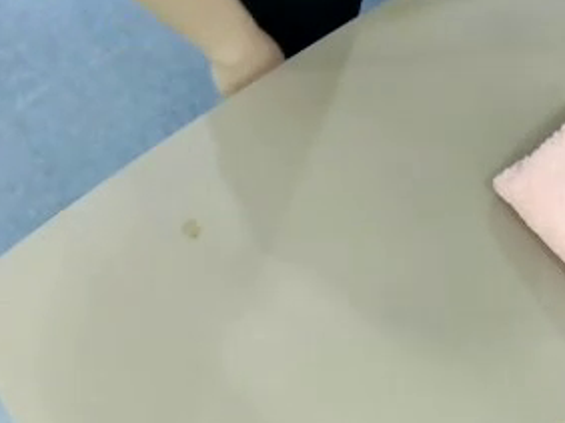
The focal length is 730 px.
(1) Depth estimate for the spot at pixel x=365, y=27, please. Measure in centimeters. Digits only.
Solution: 79.0
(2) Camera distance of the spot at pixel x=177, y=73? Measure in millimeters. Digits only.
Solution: 1827
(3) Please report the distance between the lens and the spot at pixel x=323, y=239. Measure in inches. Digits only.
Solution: 27.8
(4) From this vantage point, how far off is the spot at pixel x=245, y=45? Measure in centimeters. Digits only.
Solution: 74.1
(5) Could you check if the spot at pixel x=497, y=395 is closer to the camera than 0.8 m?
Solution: Yes.
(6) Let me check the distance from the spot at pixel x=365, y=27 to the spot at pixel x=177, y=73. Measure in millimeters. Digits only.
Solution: 1108
